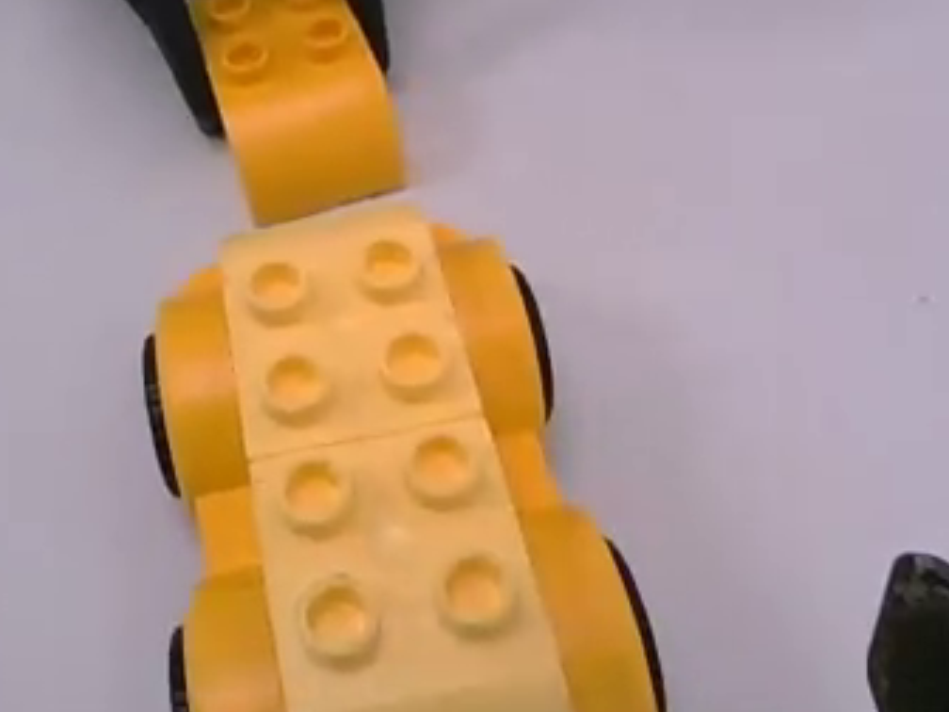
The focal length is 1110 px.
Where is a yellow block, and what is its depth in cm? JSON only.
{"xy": [297, 77], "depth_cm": 21.6}
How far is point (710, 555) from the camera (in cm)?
17.0
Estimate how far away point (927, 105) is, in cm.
22.3
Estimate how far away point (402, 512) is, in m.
0.138
